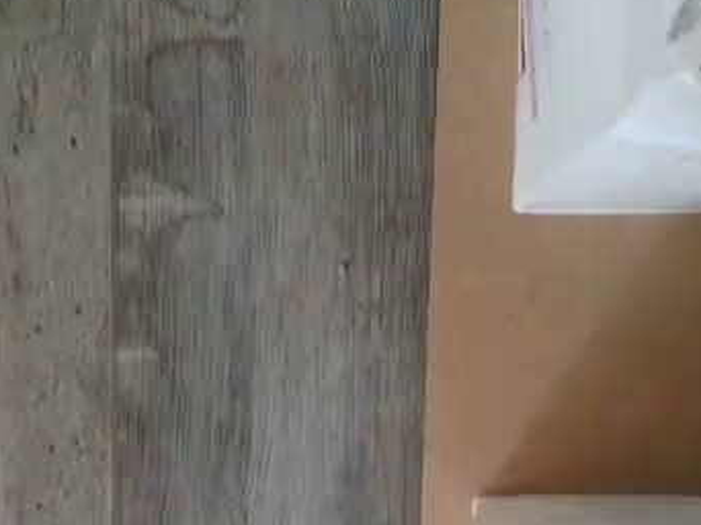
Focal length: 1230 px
Operator: From where this photo was taken, how far away is pixel <261, 11>?
Robot: 36.9cm
Operator: Pixel <576, 37> — depth?
Robot: 17.6cm
Operator: the depth at pixel <257, 240>?
Robot: 36.8cm
Operator: How far is pixel <693, 511> from me, looking through this camera?
Robot: 26.6cm
Operator: the camera and pixel <386, 11> more than 60cm apart? (yes/no)
Robot: no
